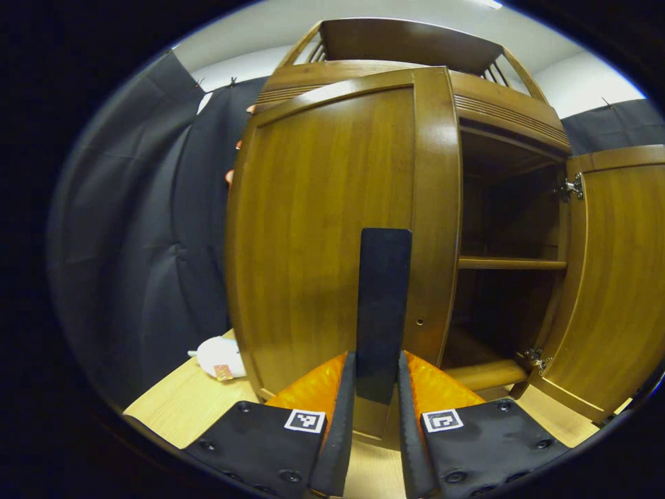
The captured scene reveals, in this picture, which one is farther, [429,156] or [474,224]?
[474,224]

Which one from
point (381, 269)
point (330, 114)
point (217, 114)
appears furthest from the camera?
point (217, 114)

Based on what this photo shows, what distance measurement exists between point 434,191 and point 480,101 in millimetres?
288

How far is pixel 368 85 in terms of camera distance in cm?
15.7

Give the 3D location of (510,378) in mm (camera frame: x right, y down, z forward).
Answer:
(331, 293, 256)

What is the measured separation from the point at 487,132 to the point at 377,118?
0.22m

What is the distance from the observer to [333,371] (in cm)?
11.0

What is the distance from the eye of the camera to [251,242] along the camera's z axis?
255 mm

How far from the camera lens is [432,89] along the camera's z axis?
128 millimetres

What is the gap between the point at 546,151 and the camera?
20.4 cm

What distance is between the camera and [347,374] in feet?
0.34

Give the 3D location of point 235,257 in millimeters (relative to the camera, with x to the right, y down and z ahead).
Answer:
(-125, 11, 264)

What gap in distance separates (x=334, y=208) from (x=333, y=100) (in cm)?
13.4

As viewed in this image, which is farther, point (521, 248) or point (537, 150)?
point (521, 248)

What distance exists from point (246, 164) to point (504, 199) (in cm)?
58.3

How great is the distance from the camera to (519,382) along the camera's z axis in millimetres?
251

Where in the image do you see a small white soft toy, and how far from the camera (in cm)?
[219, 357], 41.8 cm

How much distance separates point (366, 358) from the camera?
0.12m
